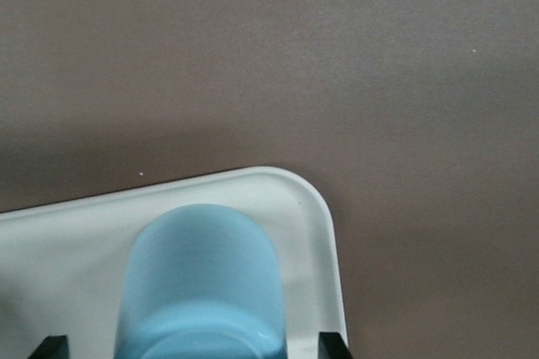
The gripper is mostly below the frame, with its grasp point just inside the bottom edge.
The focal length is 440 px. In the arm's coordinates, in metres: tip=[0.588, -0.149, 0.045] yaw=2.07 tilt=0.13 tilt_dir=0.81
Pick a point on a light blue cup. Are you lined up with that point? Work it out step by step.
Light blue cup: pixel (200, 326)
Going straight down, the gripper lands at: (195, 343)
Error right in the image: about 0.003 m
Error up in the image: about 0.027 m
Image right, in the arm's axes = (cos(yaw), sin(yaw)) = (cos(2.07), sin(2.07)) = (-0.479, 0.878)
Image up, in the arm's axes = (-sin(yaw), cos(yaw)) = (-0.878, -0.479)
Move = error right * image right + error up * image up = 0.003 * (-0.479, 0.878) + 0.027 * (-0.878, -0.479) = (-0.025, -0.010) m
Goal = tip + move = (0.588, -0.149) + (-0.025, -0.010) = (0.563, -0.159) m
Distance to move = sqrt((-0.025)^2 + (-0.010)^2) = 0.027 m
Lined up (within 0.02 m)? 0.027 >= 0.02, so no
